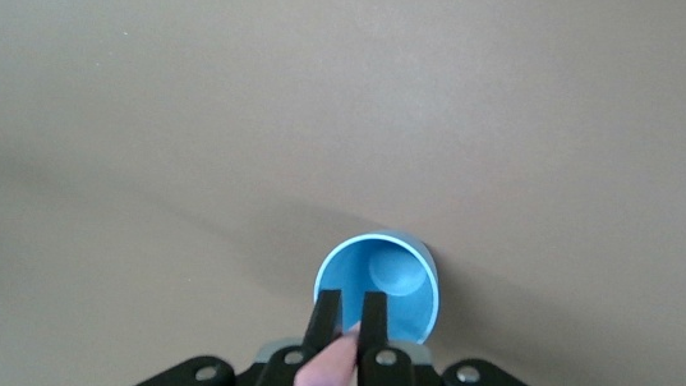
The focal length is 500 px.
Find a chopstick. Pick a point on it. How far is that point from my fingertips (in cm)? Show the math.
Where the fingertips would meet: pixel (355, 322), depth ≈ 16.4 cm
Chopstick: pixel (325, 377), depth ≈ 10.9 cm
Ahead = object depth - fingertip depth = 10.9 - 16.4 = -5.5 cm
Right of the fingertips ≈ -0.3 cm
Down from the fingertips ≈ -0.8 cm
Distance = √(ahead² + right² + down²) = √((-5.5)² + (-0.3)² + (-0.8)²) = 5.6 cm
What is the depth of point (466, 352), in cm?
40.1
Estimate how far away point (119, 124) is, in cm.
46.0
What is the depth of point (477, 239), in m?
0.403
